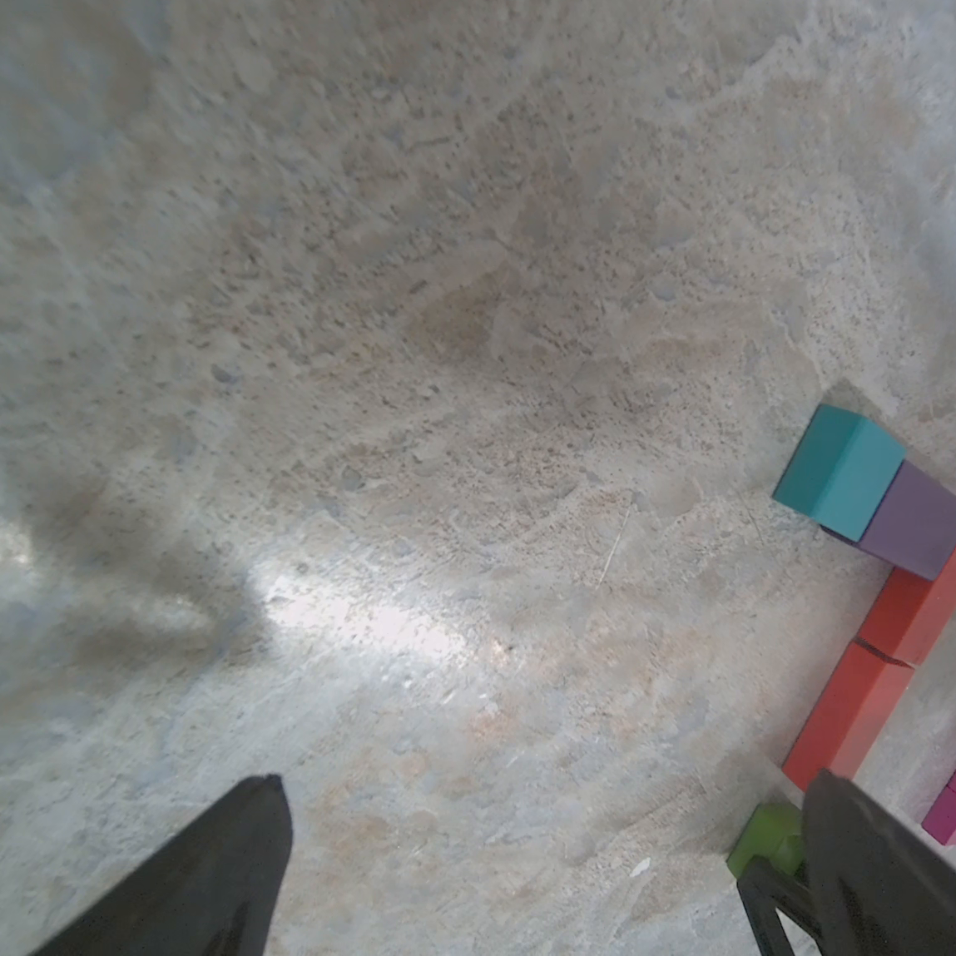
The TCP must translate sideways to align with the purple block at (916,521), by 4.8 in right.
Seen from the hand camera, aiming at the teal block at (841,471) calls for a shift up.
The TCP must translate sideways to align with the teal block at (841,471), by 3.2 in right.
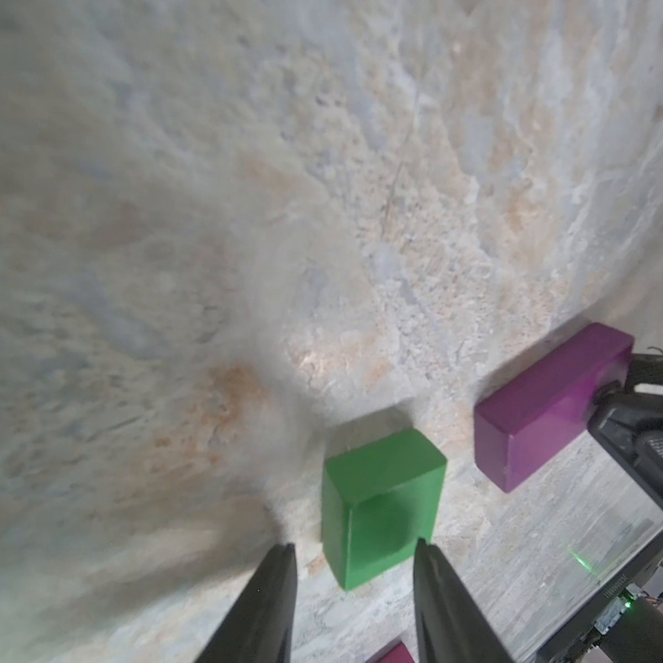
The TCP must translate sideways to align with the green block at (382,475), by 0.2 in right.
Seen from the hand camera, aiming at the green block calls for a shift up.
